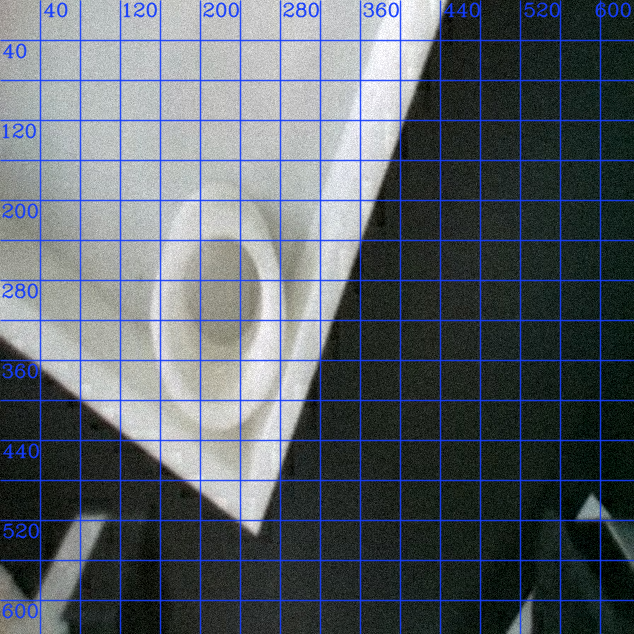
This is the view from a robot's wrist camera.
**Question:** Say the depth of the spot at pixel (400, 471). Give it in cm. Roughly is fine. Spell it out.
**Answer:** sixteen centimetres

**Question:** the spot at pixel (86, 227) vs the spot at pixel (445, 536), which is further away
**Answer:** the spot at pixel (445, 536)

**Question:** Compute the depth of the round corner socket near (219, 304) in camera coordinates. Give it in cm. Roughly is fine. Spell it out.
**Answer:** fourteen centimetres

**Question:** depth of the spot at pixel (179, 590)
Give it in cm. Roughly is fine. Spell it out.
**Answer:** fifteen centimetres

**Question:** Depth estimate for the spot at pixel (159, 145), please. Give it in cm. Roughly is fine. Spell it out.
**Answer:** thirteen centimetres

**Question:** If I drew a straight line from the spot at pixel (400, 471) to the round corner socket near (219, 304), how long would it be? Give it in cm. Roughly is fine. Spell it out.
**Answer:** seven centimetres

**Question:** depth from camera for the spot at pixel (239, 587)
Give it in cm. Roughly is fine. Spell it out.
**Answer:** fifteen centimetres

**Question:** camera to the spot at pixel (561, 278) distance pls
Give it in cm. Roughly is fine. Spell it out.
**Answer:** sixteen centimetres

